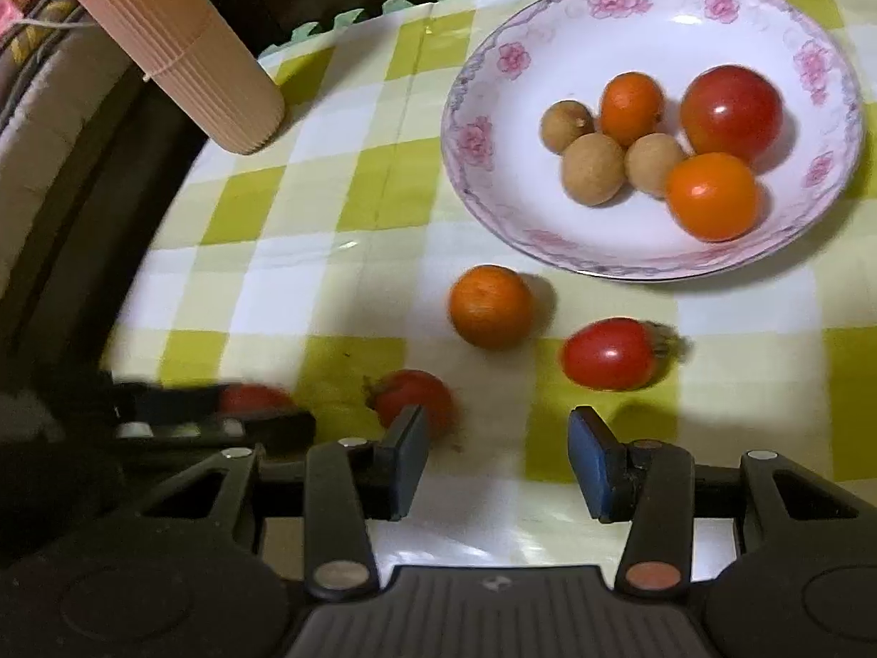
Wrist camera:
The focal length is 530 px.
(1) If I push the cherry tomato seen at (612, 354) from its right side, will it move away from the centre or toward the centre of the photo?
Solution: toward the centre
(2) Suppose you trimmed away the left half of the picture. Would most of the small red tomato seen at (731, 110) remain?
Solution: yes
